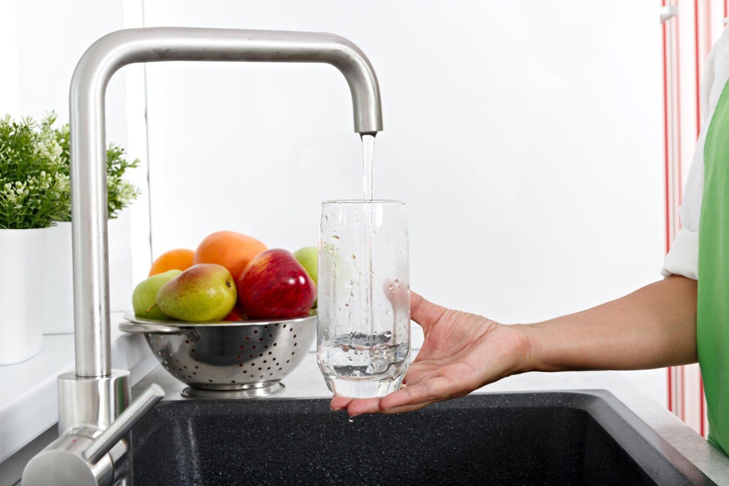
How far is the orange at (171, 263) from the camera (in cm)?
102.1
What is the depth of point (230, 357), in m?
0.890
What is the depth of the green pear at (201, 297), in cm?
85.7
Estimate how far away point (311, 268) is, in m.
1.008
